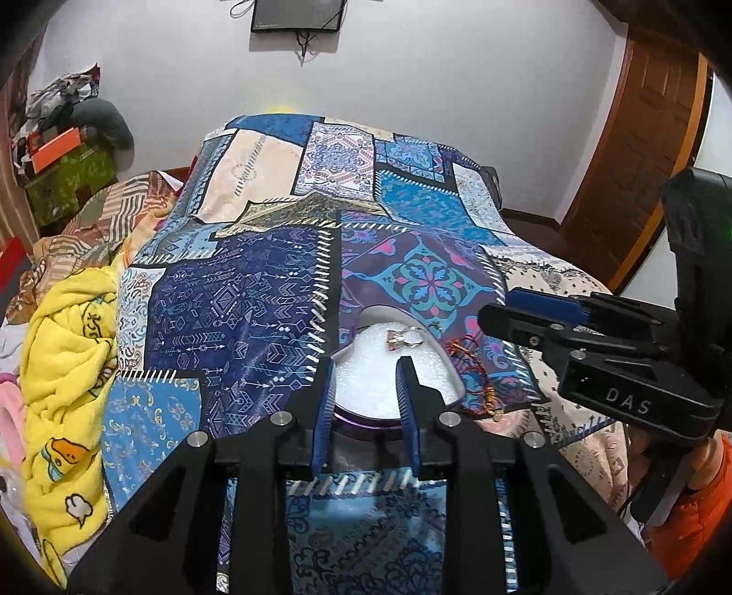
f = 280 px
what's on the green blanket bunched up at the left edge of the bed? It's yellow, not green, with cartoon prints.
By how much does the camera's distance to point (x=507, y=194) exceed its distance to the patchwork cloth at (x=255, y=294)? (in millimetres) The difference in camera distance, point (x=507, y=194) minus the patchwork cloth at (x=255, y=294), is 1467 mm.
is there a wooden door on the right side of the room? Yes, a brown one.
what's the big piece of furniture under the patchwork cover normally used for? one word Sleeping
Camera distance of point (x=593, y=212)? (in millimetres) Point (x=593, y=212) sits 1470 mm from the camera.
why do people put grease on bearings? Grease cuts friction and wear between the moving parts.
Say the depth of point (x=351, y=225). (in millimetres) Along the camera's viewing axis, point (x=351, y=225) is 334 mm out.
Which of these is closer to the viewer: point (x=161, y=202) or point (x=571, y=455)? The nearer to the camera, of point (x=161, y=202) and point (x=571, y=455), is point (x=571, y=455).
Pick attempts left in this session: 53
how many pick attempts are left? There are 53 pick attempts left in this session.
